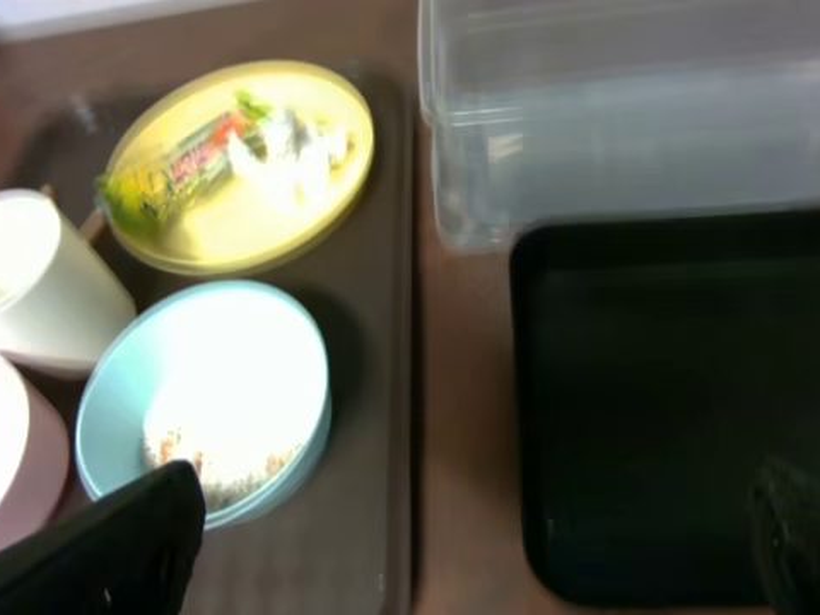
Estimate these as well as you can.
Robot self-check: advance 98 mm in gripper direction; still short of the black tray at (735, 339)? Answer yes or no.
yes
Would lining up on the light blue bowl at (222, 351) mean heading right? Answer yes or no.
no
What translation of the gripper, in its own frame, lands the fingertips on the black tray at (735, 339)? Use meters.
right 0.145 m; down 0.068 m; forward 0.191 m
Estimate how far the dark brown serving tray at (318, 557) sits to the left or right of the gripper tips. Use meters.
left 0.069 m
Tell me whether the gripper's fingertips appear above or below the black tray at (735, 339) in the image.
below
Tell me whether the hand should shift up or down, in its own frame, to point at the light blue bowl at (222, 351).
down
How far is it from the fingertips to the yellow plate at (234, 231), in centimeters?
~31.8 cm
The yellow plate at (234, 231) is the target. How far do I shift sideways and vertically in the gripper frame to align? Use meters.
left 0.151 m; down 0.035 m
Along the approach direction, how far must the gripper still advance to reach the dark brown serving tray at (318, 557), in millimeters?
~116 mm
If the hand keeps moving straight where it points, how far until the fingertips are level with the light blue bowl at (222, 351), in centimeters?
~20.1 cm
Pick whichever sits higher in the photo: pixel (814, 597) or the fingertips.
the fingertips
